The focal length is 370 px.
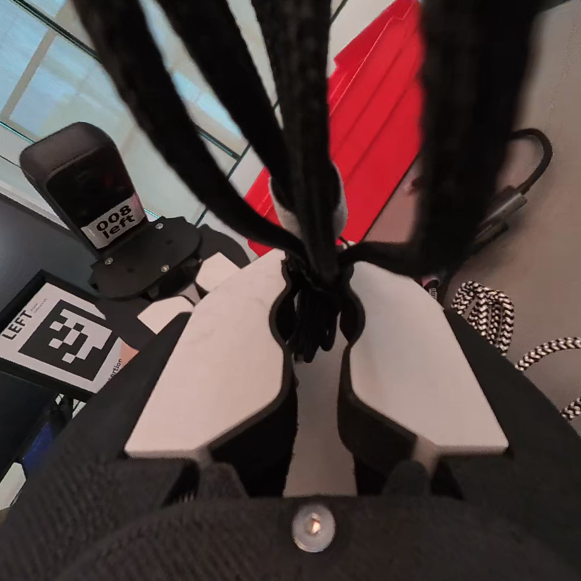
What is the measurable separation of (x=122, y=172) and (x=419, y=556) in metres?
0.234

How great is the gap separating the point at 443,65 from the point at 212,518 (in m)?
0.064

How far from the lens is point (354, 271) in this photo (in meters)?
0.109

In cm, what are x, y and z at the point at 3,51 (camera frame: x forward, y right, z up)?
(242.2, -179.8, 151.8)

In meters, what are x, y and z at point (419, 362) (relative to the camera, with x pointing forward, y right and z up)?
(0.079, 0.028, -0.015)

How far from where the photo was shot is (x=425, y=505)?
0.053 meters

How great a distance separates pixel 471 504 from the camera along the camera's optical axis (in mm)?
56

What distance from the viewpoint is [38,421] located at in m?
1.596

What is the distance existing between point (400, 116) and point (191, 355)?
347mm

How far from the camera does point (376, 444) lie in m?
0.071

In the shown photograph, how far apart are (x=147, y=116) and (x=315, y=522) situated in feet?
0.201

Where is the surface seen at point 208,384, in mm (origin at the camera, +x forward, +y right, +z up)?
(78, -16, -19)

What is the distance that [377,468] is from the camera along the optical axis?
2.98 inches

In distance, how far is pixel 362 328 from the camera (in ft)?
0.294

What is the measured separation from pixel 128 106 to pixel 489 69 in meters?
0.045

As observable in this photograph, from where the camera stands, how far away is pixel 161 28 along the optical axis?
8.929ft

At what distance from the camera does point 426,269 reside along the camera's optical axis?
0.195 feet
